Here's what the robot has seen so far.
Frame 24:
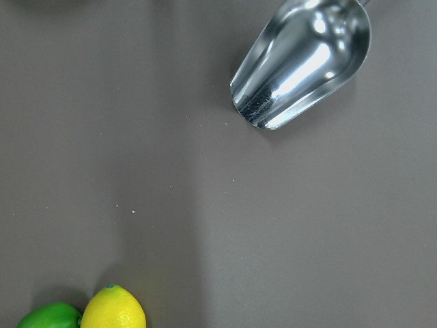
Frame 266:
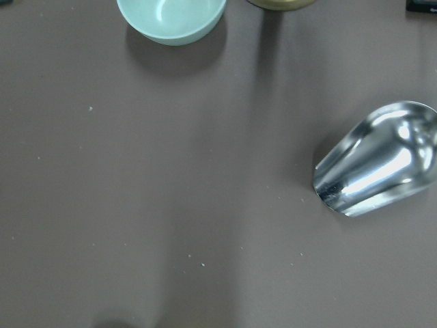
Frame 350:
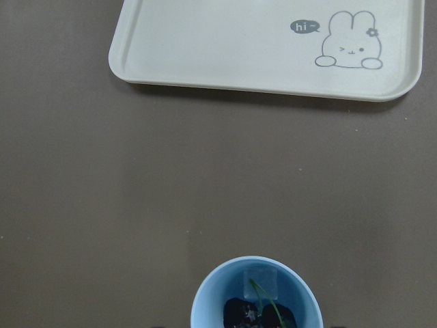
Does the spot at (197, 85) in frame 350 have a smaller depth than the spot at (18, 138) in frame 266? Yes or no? yes
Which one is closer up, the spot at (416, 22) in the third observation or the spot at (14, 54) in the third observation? the spot at (416, 22) in the third observation
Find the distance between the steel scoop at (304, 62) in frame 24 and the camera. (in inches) 12.4 in
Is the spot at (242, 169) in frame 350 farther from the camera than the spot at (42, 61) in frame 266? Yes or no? no
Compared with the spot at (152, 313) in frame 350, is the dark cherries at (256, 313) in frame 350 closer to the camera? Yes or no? yes
